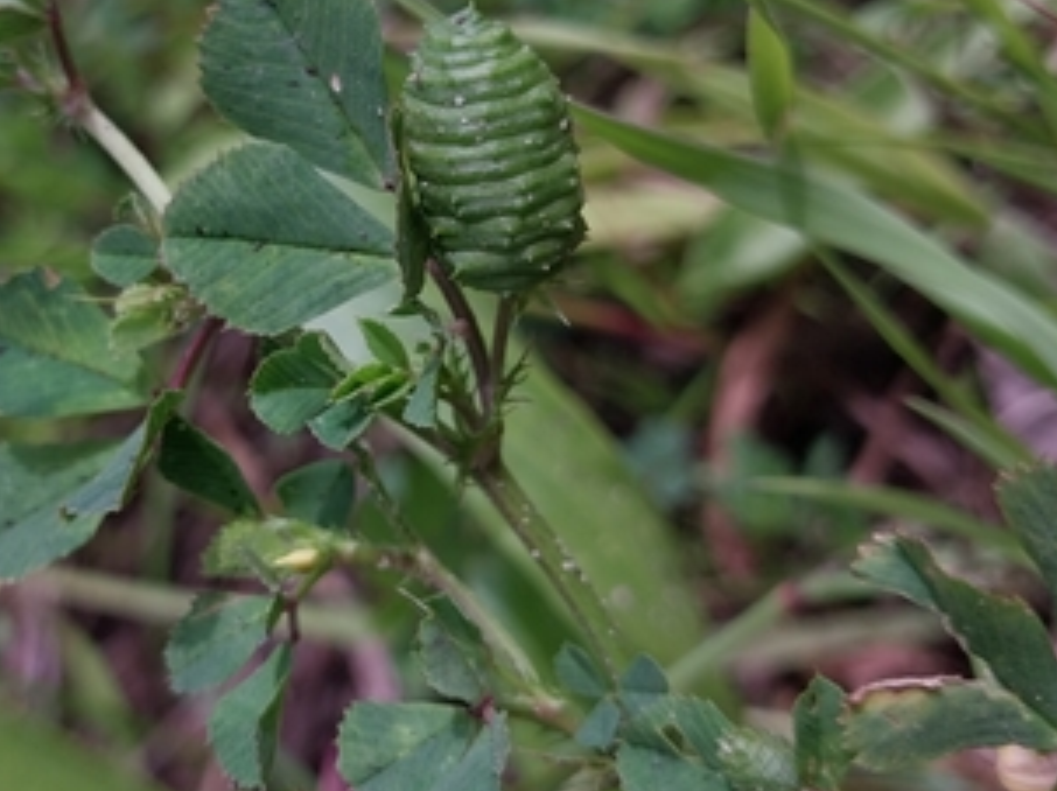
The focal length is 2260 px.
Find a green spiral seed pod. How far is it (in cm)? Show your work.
Position in the image: (491, 155)
Edges: (456, 12), (523, 288)
Size in the image = √((523 - 456)² + (288 - 12)²) = 284 px
Actual size ≈ 1.4 cm
Distance from the camera = focal length × actual size / size in the image = 2260 × 1.4 / 284 = 11.1 cm
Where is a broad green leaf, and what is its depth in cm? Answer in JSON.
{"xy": [932, 281], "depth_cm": 15.4}
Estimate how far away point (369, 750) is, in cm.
11.7
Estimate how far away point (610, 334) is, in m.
0.210
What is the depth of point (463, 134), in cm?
10.9
